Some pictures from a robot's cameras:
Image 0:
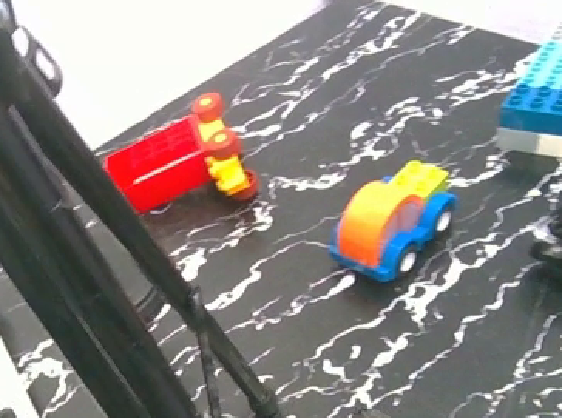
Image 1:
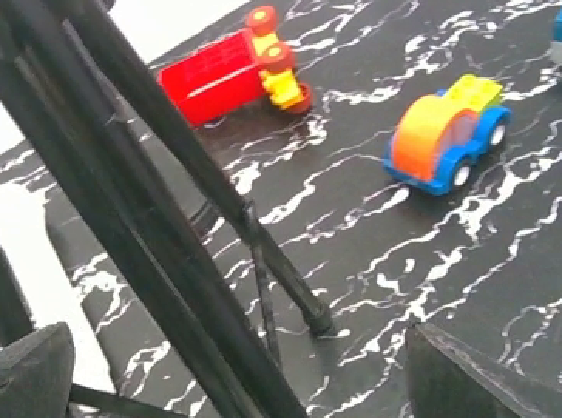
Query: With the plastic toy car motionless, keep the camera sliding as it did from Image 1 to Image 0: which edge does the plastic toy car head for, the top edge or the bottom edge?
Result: The bottom edge
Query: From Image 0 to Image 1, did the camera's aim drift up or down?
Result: Down
